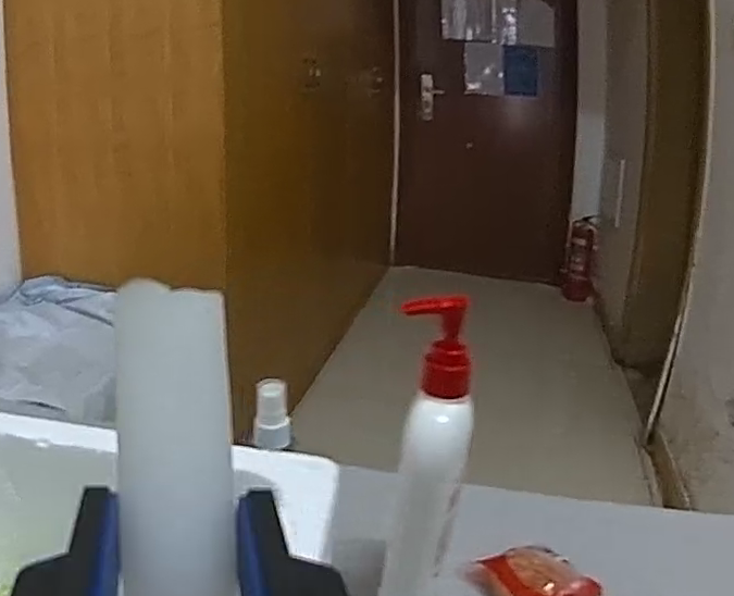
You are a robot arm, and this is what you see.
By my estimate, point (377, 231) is 345cm from the camera.
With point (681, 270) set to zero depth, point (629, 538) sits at -208cm.
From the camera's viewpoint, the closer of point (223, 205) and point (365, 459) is point (223, 205).
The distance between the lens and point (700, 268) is 186cm.
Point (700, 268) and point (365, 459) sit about 119cm from each other.
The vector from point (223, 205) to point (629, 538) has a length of 115cm.
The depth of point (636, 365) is 274cm.
